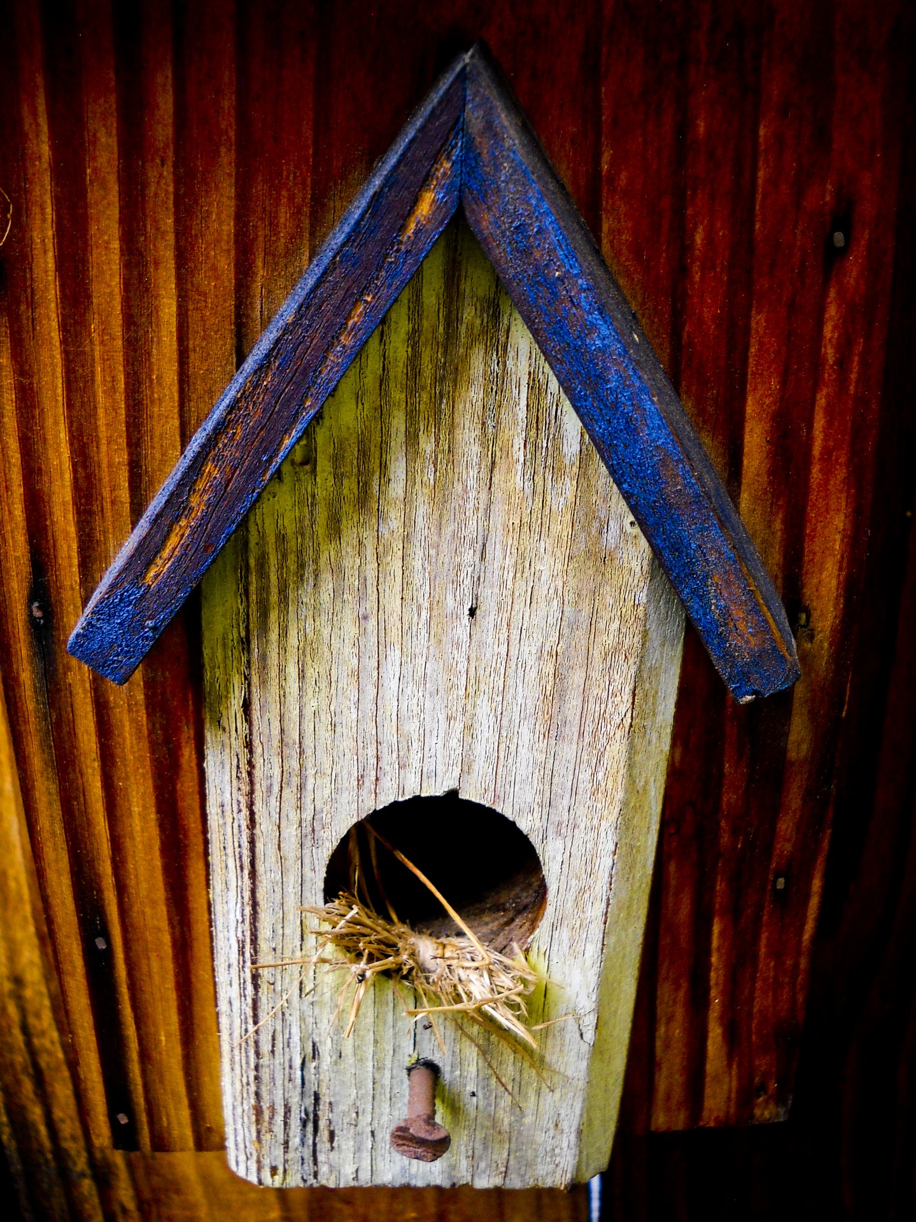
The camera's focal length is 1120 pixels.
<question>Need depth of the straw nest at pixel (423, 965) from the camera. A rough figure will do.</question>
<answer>20 centimetres</answer>
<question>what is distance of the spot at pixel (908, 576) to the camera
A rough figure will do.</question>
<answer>21 centimetres</answer>
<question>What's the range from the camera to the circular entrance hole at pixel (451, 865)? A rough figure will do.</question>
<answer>25 centimetres</answer>
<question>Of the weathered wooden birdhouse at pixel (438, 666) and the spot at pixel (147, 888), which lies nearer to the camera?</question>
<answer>the weathered wooden birdhouse at pixel (438, 666)</answer>
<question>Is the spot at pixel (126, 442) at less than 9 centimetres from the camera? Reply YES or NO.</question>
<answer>NO</answer>
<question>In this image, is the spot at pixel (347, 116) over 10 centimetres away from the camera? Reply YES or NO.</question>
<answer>YES</answer>
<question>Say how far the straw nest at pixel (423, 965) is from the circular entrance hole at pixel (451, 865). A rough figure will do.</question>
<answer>5 centimetres</answer>
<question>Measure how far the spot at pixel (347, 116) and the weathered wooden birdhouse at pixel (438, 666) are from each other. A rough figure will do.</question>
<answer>9 centimetres</answer>
